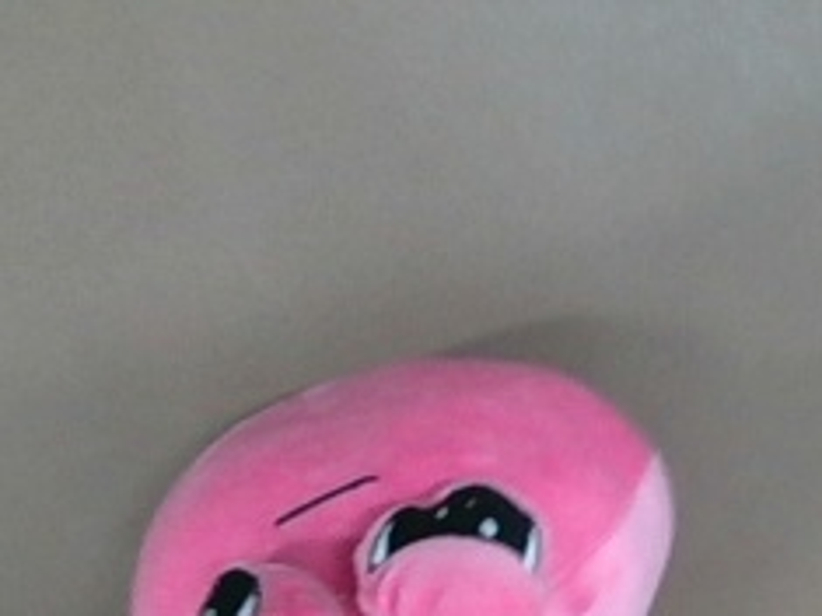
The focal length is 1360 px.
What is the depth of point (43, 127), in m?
0.502
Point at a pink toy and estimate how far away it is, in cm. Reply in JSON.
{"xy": [400, 575], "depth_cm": 35.8}
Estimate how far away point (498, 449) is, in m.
0.413
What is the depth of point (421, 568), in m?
0.356
